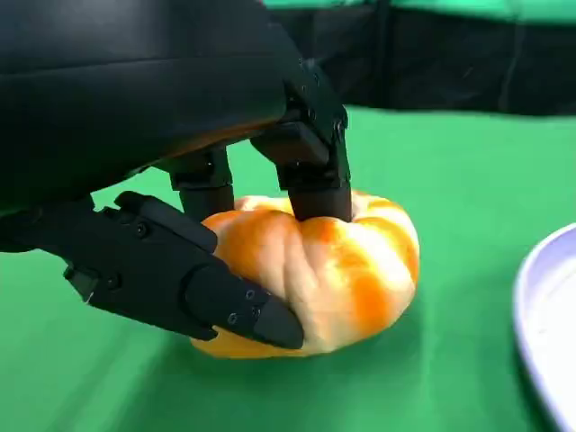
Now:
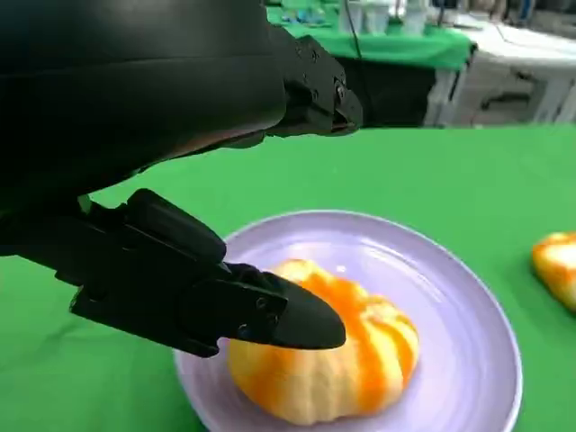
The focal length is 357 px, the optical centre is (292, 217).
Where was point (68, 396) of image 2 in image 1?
[358, 403]
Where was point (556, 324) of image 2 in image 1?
out of view
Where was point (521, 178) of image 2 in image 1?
out of view
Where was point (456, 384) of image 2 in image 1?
out of view
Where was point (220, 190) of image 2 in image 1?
[486, 176]
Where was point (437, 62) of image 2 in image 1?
out of view
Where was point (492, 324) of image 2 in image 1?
out of view
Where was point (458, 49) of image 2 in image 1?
out of view
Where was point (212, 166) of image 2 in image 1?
[466, 149]
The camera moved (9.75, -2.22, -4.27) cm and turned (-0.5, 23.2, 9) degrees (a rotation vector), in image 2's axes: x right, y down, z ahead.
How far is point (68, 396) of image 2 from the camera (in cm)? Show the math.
Same point in image 1: (358, 403)
Lens distortion: small
Corrected for the turn = (358, 403) rotated by (0.5, -23.2, -9) degrees = (240, 397)
Shift in x = 240 − 68 = 172 px
Pixels from centre = 240 − 292 = -52 px
Depth = (focal length × move right − pixels from centre × move ahead) ÷ shift = (357 × 9.75 − (-52) × (-4.27)) ÷ 172 = (3480.75 − 222.04) ÷ 172 = 3258.71 ÷ 172 = 18.9 cm
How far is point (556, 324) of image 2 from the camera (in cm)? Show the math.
Same point in image 1: out of view, so can't triangulate
Depth by eye ≈ 23.7 cm
